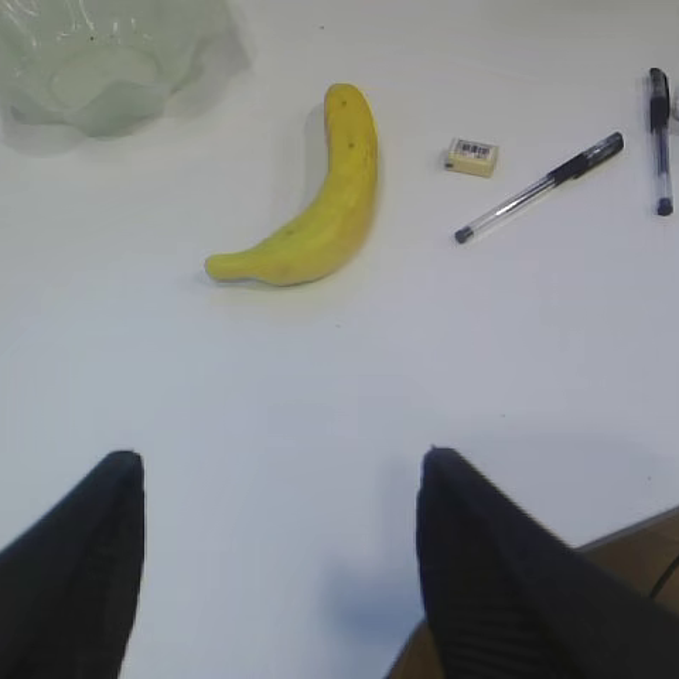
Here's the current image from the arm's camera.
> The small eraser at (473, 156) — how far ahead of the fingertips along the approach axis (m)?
0.384 m.
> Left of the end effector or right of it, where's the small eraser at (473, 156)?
Right.
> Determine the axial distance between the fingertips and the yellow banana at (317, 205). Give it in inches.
12.7 in.
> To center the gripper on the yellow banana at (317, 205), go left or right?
Right.
